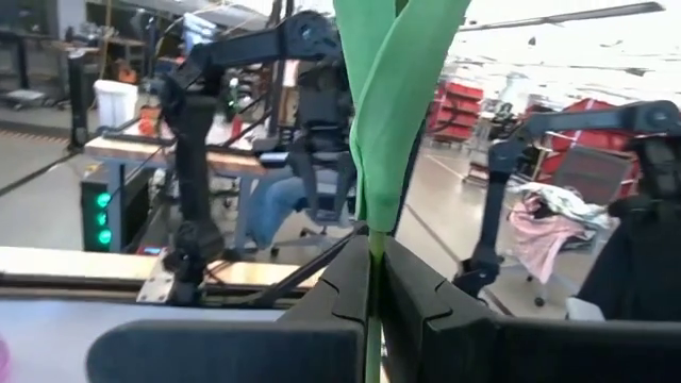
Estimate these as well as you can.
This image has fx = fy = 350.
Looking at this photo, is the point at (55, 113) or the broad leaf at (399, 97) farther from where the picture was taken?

the point at (55, 113)

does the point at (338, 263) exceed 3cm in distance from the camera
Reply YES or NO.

YES

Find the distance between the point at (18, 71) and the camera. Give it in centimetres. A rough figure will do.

448cm

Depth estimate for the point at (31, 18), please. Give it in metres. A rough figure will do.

4.40m

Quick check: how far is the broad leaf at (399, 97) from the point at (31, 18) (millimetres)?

6315mm

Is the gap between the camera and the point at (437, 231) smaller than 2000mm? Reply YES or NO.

NO

